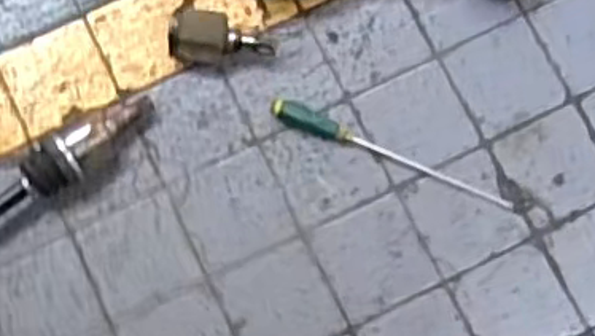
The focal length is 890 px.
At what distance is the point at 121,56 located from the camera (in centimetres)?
135.3

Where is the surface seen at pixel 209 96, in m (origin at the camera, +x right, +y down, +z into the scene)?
(-0.133, -0.108, 1.338)

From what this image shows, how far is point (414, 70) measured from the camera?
136.4 cm

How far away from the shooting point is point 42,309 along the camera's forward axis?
1.281m

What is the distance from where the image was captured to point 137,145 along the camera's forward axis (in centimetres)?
131.9

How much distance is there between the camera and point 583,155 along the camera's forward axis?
1.343 metres

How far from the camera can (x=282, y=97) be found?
52.58 inches

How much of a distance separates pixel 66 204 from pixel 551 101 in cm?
74.2

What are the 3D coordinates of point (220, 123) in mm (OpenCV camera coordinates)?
(-116, -67, 1332)

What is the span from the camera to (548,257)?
1.314 meters

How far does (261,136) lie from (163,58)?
192mm

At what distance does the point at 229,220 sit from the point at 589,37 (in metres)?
0.620

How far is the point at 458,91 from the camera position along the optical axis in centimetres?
136.0

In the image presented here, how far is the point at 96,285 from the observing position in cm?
128.8

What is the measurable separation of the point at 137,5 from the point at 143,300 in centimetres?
45.2

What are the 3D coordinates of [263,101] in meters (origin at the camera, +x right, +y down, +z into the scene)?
(-0.052, -0.101, 1.340)

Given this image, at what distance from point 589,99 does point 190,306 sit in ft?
2.214

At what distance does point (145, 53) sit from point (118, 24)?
63mm
